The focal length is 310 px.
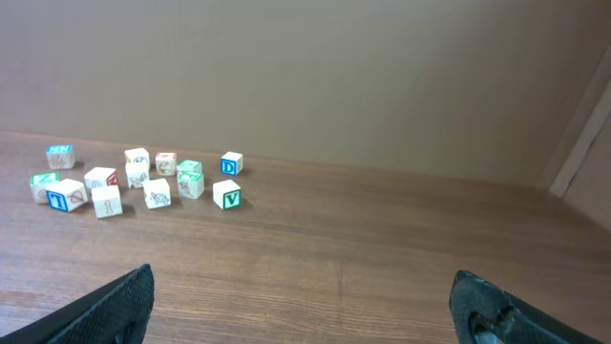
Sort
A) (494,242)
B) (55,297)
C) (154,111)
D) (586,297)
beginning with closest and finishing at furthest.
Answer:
(55,297) → (586,297) → (494,242) → (154,111)

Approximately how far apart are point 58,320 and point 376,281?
33.5cm

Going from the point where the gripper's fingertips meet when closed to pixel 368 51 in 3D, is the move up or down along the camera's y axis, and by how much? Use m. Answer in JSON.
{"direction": "up", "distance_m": 0.245}

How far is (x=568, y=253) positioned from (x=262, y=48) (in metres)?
0.58

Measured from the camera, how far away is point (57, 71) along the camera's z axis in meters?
0.56

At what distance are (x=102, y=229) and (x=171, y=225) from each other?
3.12 inches

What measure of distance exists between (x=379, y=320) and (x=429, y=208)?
0.27 m

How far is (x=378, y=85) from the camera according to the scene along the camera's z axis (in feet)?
1.86

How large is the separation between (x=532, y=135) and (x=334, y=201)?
43.0 centimetres

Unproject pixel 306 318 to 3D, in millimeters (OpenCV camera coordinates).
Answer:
(4, 143, 298)

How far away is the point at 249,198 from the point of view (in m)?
0.48

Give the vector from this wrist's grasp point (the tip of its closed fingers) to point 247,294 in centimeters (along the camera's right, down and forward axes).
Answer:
(-5.6, 9.1, 22.0)

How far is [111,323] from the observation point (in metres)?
0.07

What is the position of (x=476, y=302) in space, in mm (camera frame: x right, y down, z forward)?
(46, 35, 81)

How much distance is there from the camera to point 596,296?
1.220 feet

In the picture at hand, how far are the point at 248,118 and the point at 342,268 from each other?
1.157 feet

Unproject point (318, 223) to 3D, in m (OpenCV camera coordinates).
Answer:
(0.022, 0.075, 0.443)

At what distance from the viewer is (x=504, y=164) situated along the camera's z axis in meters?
0.63

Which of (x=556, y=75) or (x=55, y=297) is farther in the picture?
(x=556, y=75)

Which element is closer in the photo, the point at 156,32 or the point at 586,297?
the point at 586,297

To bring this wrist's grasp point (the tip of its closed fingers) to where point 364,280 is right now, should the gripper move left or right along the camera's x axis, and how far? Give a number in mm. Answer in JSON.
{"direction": "right", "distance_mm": 70}

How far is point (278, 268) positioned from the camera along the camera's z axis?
35.3 cm

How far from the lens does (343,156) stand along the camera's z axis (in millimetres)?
630

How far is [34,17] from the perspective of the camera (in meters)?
0.52

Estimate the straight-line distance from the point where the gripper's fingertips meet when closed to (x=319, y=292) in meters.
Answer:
0.25

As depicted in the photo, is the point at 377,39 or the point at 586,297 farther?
the point at 377,39

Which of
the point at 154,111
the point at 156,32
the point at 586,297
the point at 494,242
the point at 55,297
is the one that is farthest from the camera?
the point at 154,111
